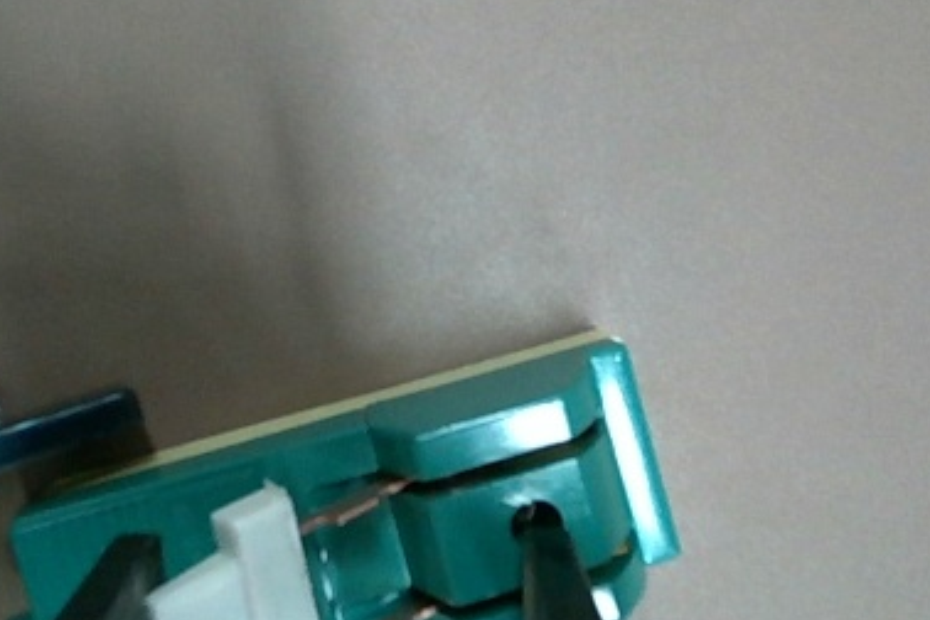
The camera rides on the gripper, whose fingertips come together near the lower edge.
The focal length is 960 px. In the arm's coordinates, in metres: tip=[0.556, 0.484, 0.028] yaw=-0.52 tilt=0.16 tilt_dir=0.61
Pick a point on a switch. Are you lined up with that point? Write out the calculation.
Switch: pixel (471, 490)
Where the gripper would land: (339, 577)
Error right in the picture ≈ 0.022 m
Error up in the picture ≈ 0.018 m
Picture right, in the arm's axes = (cos(yaw), sin(yaw)) = (cos(-0.52), sin(-0.52)) = (0.868, -0.497)
Picture up, in the arm's axes = (-sin(yaw), cos(yaw)) = (0.497, 0.868)
Move = error right × picture right + error up × picture up = 0.022 × (0.868, -0.497) + 0.018 × (0.497, 0.868) = (0.028, 0.005) m
Target = tip + move = (0.556, 0.484) + (0.028, 0.005) = (0.584, 0.489) m
Distance to move = √(0.028² + 0.005²) = 0.028 m
Lined up (within 0.02 m)? 0.028 ≥ 0.02, so no
